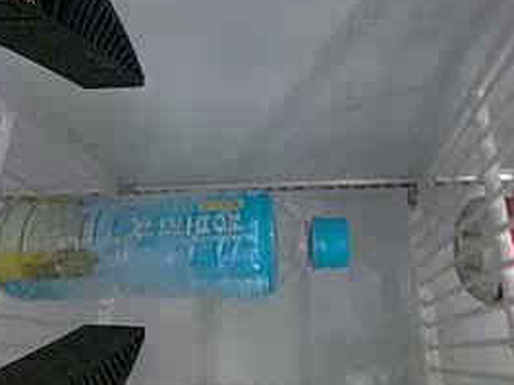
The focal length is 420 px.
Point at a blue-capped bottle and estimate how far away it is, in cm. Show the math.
Pixel: (211, 246)
Edge pixels: (167, 198), (168, 295)
Span in the image = √((168 - 167)² + (295 - 198)²) = 97 px
Real span ≈ 5.4 cm
Depth = focal length · real span / span in the image = 420 · 5.4 / 97 = 23.4 cm
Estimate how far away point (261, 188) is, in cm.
40.1
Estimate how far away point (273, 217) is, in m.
0.230
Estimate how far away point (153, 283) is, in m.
0.229
